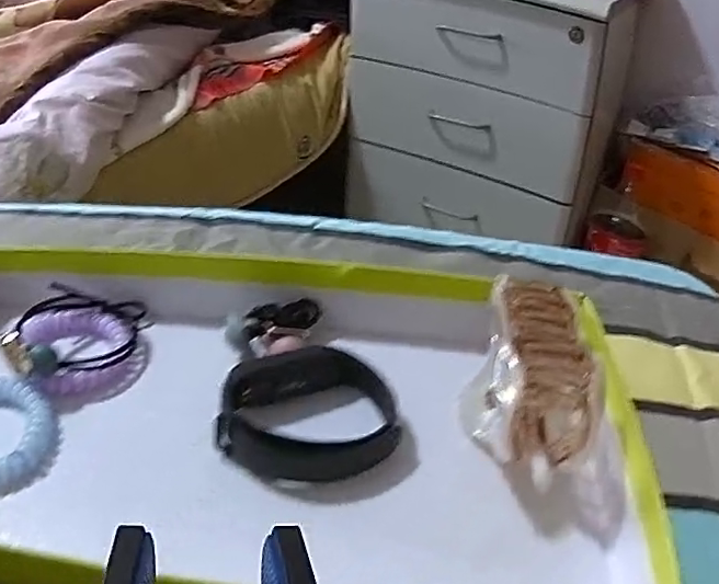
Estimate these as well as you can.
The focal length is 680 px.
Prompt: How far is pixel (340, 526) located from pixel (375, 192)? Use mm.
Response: 953 mm

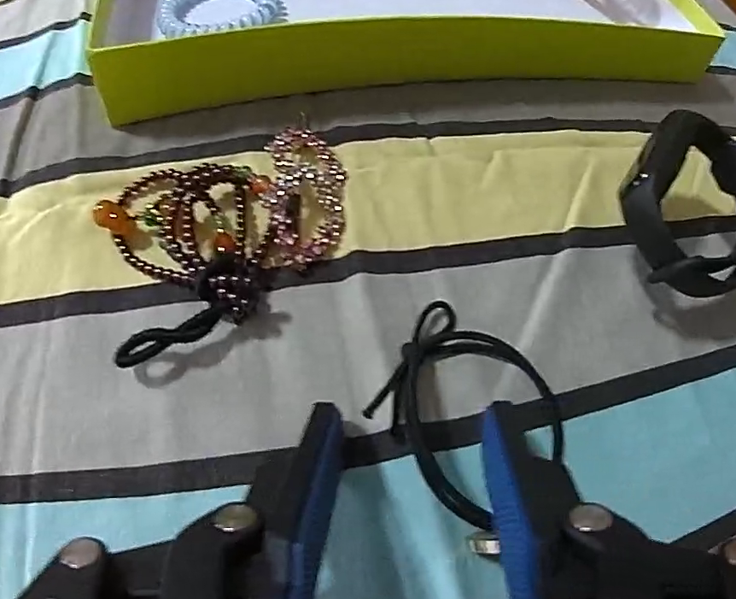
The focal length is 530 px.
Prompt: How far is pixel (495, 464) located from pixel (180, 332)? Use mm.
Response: 83 mm

